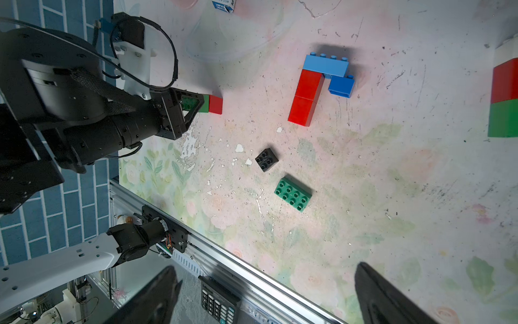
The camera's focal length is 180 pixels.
[request] i need the depth for the black brick at x=266, y=159
Use centimetres. Tell me briefly.
[reply] Its depth is about 35.2 centimetres.
[request] i need the depth for the flat green brick at x=293, y=193
Use centimetres. Tell me briefly.
[reply] Its depth is about 34.2 centimetres.
[request] The flat green brick at x=293, y=193 sits on which side of the fingers, left or right? Tell me briefly.
[reply] Pretty sure it's right.
[request] what sideways move puts the gripper in line with the black brick at x=266, y=159? Use centimetres. Tell me briefly.
[reply] Best guess: 0.8 centimetres right.
